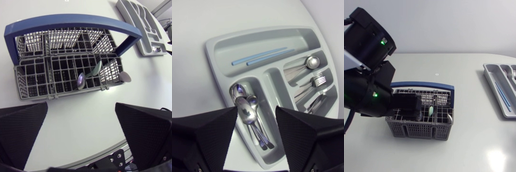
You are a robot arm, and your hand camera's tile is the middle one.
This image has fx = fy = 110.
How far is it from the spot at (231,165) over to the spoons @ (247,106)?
Roughly 14cm.
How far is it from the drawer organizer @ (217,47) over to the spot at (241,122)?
Roughly 15cm.
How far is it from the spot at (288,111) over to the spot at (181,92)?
Roughly 18cm.
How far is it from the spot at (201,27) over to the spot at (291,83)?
Roughly 26cm.
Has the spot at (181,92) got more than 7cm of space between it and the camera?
Yes.
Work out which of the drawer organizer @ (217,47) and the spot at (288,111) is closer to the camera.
The spot at (288,111).
